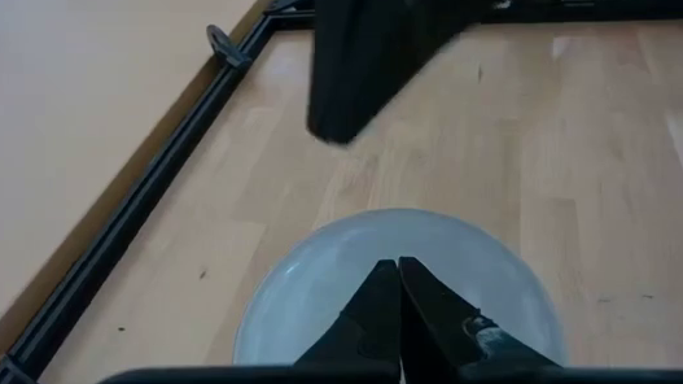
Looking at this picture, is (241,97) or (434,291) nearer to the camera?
(434,291)

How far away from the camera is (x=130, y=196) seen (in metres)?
0.366

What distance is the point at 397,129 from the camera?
0.369 metres

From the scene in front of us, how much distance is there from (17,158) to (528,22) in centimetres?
52.7

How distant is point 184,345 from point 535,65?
0.378 meters

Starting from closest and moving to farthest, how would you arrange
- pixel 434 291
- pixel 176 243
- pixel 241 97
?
pixel 434 291, pixel 176 243, pixel 241 97

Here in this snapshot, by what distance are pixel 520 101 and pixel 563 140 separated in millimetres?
55

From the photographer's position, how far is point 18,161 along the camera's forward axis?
16.32 inches

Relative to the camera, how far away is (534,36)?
1.362ft

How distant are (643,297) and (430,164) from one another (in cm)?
17.0

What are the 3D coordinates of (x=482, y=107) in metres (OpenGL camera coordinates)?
(0.125, 0.075, -0.367)

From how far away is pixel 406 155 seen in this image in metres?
0.348

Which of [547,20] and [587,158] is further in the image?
[547,20]

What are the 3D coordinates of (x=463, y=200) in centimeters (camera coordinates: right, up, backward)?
(9.1, -0.6, -31.0)

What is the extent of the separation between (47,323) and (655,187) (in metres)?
0.441

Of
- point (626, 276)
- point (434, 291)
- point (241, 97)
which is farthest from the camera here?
point (241, 97)

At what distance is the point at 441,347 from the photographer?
2.50 inches

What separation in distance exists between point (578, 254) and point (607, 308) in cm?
3.8

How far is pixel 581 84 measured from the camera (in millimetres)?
364

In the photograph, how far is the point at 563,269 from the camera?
0.860 ft

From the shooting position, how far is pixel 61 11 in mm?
617

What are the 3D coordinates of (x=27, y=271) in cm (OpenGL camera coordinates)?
(-23.7, -6.1, -32.3)

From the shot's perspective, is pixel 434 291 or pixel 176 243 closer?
pixel 434 291
